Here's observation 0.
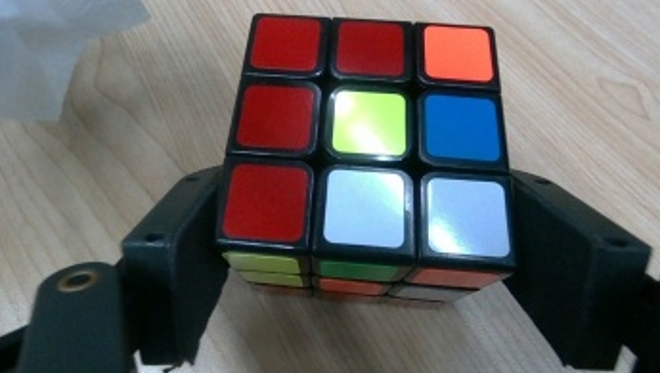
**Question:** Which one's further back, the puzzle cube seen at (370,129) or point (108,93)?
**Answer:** point (108,93)

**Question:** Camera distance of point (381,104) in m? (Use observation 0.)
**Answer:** 0.080

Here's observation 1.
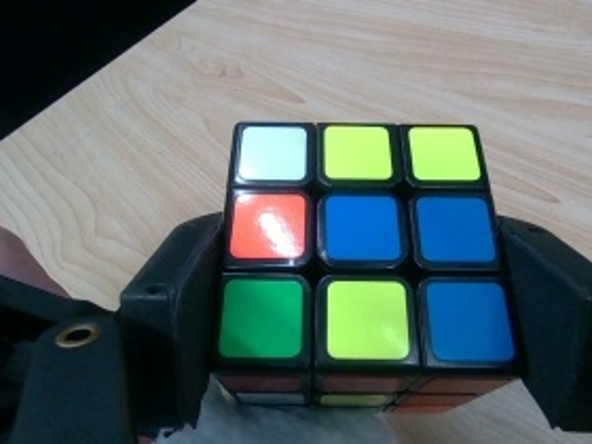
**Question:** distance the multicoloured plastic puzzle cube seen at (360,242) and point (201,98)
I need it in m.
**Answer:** 0.313

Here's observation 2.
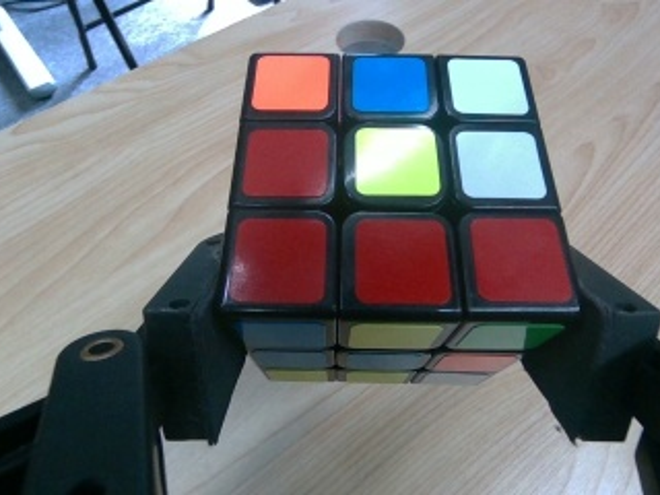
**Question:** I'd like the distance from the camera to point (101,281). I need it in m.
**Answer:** 0.223

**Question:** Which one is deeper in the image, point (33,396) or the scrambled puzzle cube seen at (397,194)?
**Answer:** point (33,396)

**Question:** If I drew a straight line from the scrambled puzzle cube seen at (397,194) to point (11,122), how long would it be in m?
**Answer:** 1.426

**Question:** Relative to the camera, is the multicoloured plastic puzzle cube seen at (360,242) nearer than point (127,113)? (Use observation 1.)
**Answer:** Yep.

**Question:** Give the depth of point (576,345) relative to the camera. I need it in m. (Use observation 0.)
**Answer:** 0.070

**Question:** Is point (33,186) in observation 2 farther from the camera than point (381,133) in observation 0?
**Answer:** Yep.

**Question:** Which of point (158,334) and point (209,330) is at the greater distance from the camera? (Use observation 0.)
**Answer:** point (209,330)

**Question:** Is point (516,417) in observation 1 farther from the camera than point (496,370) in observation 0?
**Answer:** Yep.

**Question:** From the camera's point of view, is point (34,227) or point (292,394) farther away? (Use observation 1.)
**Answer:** point (34,227)

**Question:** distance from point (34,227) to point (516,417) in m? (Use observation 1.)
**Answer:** 0.318

